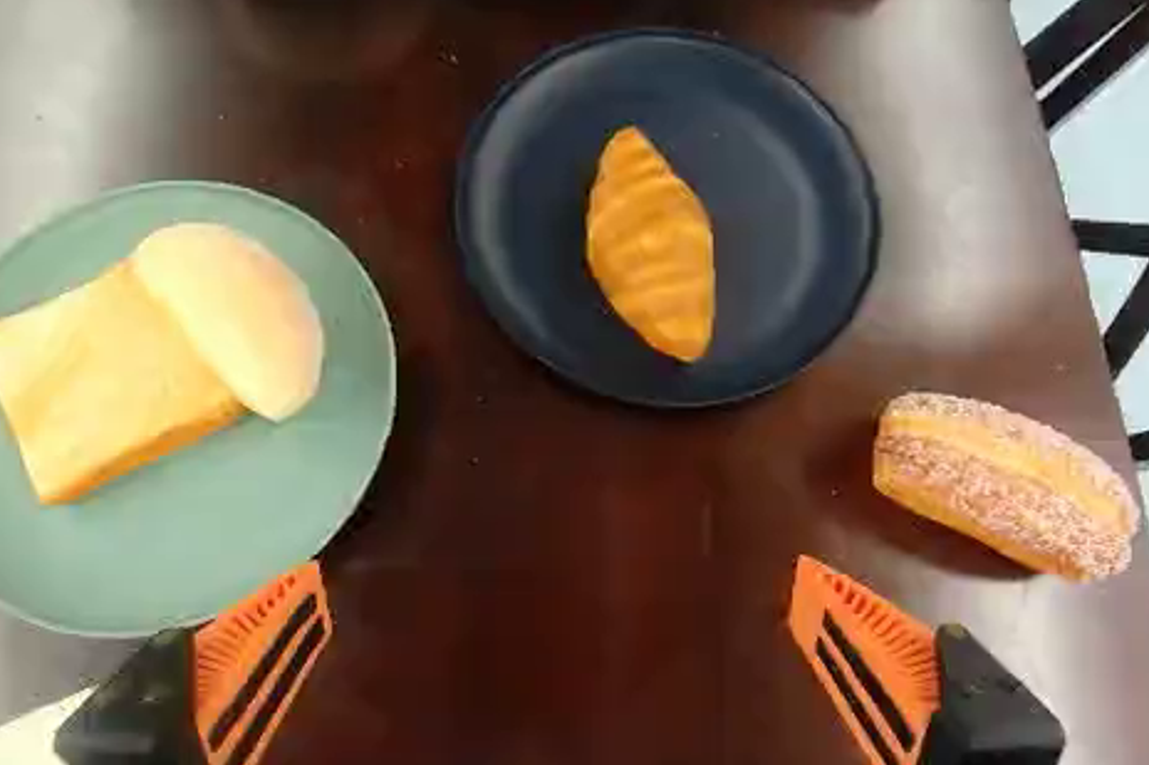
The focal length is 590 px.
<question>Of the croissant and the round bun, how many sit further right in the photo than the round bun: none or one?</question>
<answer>one</answer>
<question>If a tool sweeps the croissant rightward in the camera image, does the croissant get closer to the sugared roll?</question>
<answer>yes</answer>
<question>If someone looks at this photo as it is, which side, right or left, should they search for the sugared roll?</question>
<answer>right</answer>
